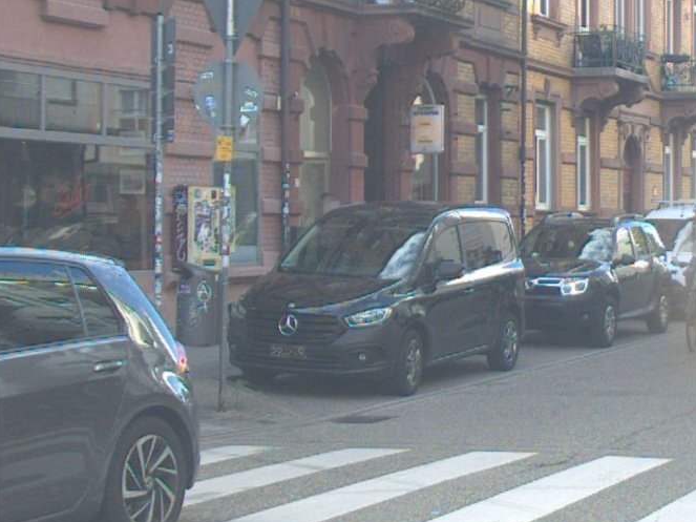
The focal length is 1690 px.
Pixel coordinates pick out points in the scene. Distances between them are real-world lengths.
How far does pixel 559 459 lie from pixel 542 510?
2255 millimetres

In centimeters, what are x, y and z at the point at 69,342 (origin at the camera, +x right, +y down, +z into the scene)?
(-125, 35, 793)

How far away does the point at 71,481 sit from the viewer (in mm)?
7735

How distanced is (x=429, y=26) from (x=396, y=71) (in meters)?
0.94

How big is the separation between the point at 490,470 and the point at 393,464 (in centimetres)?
83

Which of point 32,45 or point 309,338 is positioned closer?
point 309,338

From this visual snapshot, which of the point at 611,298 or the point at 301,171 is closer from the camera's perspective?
the point at 611,298

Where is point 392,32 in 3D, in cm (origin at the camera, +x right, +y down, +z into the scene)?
(67, -330, 2575)

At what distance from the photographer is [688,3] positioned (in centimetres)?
4308

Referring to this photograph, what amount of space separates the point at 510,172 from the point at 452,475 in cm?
2157

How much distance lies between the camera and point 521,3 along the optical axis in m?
32.5

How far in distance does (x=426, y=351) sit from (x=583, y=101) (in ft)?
62.1

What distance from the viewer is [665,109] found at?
40.9 metres

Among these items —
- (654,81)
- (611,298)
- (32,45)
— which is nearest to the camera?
(32,45)

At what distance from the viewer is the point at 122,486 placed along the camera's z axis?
8045mm

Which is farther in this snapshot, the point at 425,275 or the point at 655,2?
the point at 655,2

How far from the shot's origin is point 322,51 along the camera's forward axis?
24976 mm

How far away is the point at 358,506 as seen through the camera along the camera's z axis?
9422 millimetres

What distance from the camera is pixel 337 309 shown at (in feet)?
53.6

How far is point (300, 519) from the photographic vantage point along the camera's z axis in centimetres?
907

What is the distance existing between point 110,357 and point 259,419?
6752 mm

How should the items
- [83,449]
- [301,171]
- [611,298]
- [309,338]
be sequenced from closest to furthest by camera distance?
[83,449], [309,338], [611,298], [301,171]

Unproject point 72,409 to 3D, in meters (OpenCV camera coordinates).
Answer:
(-1.20, 0.62, 7.72)
